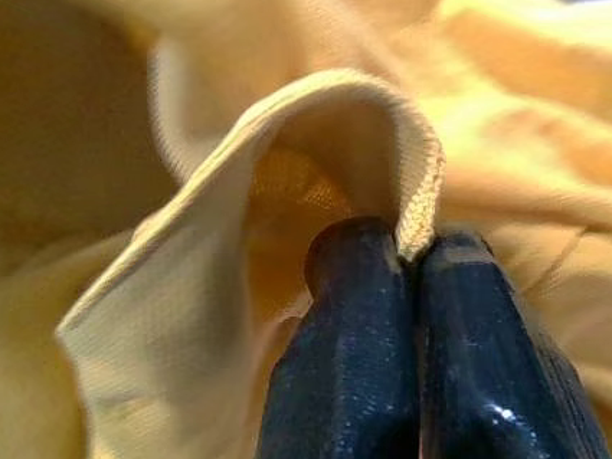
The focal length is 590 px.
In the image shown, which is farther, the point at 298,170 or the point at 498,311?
the point at 298,170

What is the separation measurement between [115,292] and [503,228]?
6.6 cm

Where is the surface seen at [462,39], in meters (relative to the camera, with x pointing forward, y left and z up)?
(0.125, -0.034, 0.041)

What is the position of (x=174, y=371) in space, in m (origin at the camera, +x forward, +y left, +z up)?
(0.085, 0.019, -0.021)

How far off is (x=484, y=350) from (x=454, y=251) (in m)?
0.02

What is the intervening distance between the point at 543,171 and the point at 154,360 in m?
0.08

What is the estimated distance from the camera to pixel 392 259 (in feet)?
0.25

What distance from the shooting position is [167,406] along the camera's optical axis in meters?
0.09

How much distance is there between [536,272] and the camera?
0.10m

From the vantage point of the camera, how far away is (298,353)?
64mm

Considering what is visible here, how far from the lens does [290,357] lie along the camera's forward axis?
65 millimetres

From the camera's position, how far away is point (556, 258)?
0.344ft

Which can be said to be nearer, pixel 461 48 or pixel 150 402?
pixel 150 402

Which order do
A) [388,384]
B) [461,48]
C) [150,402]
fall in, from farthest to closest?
1. [461,48]
2. [150,402]
3. [388,384]

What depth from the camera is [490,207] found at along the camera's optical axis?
0.10m

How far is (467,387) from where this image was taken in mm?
58

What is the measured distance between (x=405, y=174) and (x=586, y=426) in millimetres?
41

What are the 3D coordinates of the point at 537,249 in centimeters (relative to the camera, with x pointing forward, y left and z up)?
(10.5, -4.3, -0.4)

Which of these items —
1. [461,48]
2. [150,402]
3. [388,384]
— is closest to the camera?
[388,384]

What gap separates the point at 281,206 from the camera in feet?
0.33

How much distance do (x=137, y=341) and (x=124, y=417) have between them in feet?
0.06

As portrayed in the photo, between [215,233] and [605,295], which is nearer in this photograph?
[215,233]
